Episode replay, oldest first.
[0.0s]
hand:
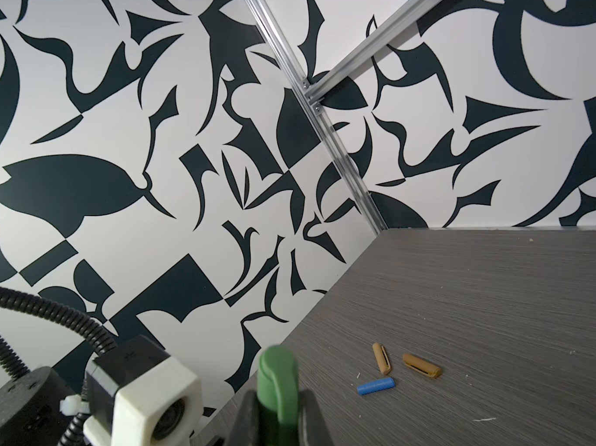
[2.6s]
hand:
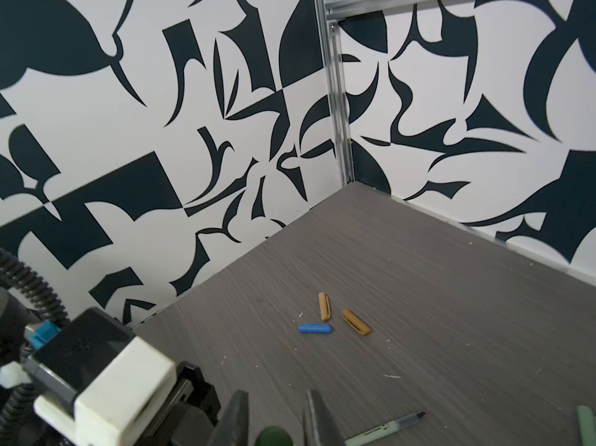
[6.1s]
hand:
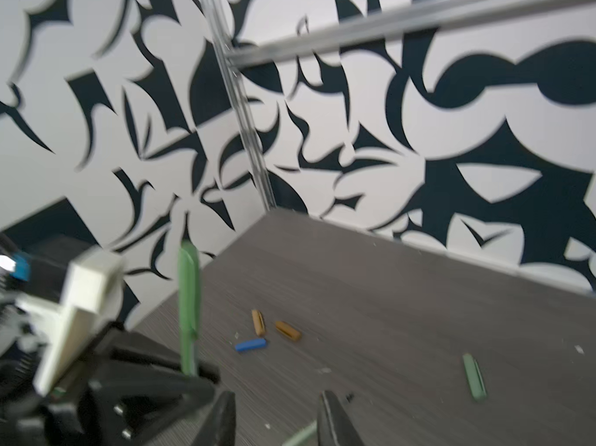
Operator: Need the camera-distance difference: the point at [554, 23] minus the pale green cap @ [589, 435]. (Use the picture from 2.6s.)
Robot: by 0.083 meters
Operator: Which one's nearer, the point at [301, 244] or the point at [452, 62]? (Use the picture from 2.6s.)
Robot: Going with the point at [452, 62].
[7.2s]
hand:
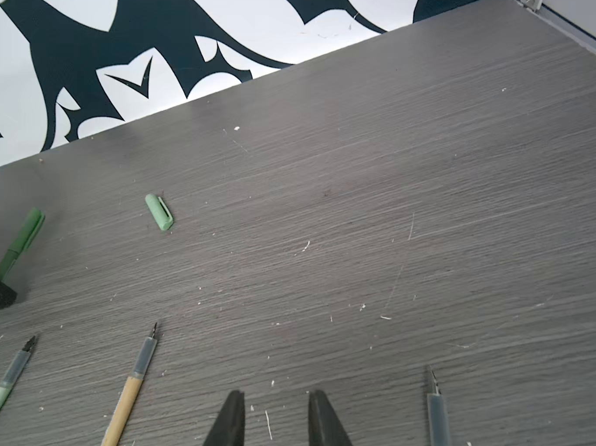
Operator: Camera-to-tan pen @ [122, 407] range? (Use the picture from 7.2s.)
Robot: Looks like 0.213 meters.
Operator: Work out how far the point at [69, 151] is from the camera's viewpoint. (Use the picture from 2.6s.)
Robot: Looks like 0.511 meters.
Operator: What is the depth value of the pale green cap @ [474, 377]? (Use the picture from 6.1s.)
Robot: Roughly 0.416 meters from the viewpoint.
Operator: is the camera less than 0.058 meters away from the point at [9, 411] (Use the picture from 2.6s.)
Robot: No
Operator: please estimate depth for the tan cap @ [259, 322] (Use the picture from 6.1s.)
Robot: 0.567 meters from the camera.
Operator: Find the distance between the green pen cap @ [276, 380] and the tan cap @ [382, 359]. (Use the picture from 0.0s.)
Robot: Estimated: 0.454 meters.
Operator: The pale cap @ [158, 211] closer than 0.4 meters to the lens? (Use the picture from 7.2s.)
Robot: Yes
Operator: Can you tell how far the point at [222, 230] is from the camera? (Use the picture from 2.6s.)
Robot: Its depth is about 0.757 meters.
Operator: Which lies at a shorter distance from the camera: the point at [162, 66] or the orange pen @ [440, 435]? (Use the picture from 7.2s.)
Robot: The closer one is the orange pen @ [440, 435].
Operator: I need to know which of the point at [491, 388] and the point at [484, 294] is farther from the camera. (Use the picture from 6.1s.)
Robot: The point at [484, 294].
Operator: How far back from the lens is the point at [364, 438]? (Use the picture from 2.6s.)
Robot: Roughly 0.384 meters.
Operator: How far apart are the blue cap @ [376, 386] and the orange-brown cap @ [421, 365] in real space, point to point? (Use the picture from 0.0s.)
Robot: Roughly 0.072 meters.
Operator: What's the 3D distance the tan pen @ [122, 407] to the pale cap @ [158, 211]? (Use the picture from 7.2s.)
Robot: The distance is about 0.187 meters.
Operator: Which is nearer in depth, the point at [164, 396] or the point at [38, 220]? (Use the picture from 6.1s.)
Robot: The point at [164, 396] is in front.
